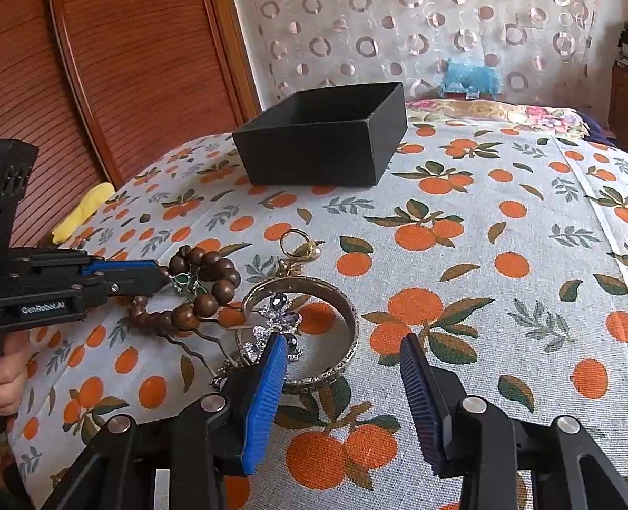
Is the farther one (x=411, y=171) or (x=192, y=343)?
(x=411, y=171)

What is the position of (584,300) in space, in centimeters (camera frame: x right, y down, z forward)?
(14.2, 2.4, 12.6)

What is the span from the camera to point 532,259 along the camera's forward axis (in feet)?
0.517

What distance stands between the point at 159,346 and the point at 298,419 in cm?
10.3

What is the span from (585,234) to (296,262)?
0.641 ft

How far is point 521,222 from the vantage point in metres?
0.182

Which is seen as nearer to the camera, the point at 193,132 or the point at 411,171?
the point at 411,171

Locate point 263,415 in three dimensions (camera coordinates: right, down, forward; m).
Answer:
(-0.015, 0.045, 0.082)

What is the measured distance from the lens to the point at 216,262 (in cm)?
20.3

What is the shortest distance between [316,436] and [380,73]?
2.177 metres

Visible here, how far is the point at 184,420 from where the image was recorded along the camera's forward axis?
0.225ft

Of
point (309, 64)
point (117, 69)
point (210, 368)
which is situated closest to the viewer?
point (210, 368)

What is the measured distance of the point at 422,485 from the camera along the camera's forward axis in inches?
3.67

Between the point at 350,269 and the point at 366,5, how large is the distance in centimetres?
210.0

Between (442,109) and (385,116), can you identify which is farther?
(442,109)

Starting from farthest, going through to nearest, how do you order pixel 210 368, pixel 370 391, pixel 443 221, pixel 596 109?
1. pixel 596 109
2. pixel 443 221
3. pixel 210 368
4. pixel 370 391

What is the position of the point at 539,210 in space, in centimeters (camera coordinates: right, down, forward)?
(15.7, -3.2, 18.6)

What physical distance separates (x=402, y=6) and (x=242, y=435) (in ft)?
7.125

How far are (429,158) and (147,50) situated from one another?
3.652ft

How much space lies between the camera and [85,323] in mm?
214

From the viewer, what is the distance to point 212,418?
0.232ft

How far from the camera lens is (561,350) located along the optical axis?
11.3 centimetres

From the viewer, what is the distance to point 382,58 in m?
1.771
